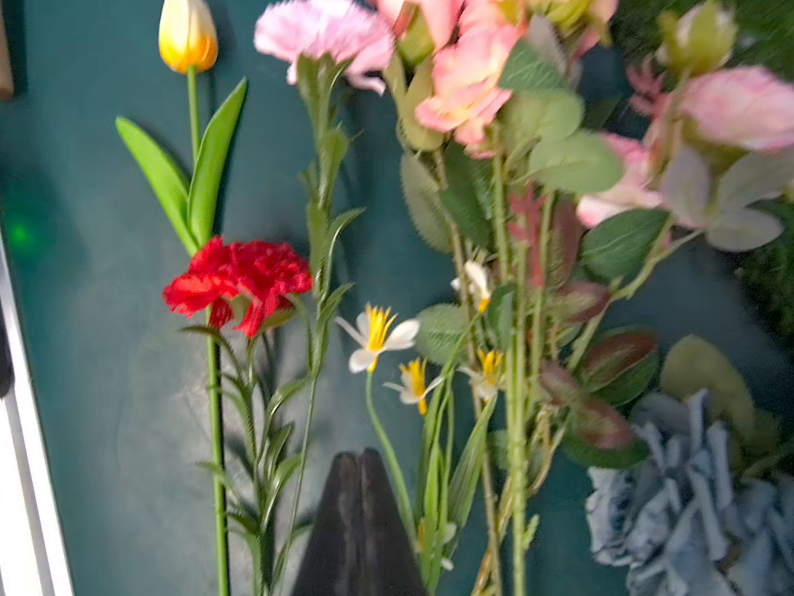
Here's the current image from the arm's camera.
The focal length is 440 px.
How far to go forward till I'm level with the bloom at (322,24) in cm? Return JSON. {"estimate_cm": 17.3}
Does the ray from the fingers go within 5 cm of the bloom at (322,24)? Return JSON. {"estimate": false}
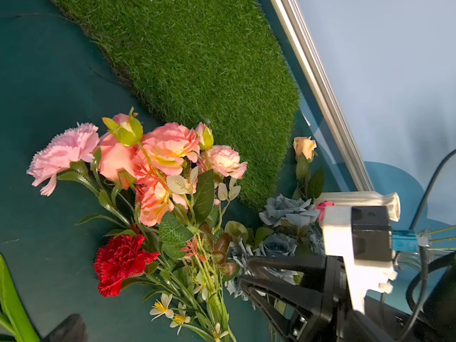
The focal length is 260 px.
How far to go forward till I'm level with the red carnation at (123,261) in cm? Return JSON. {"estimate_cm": 12.7}
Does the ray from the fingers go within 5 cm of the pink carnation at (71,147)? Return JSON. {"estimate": false}
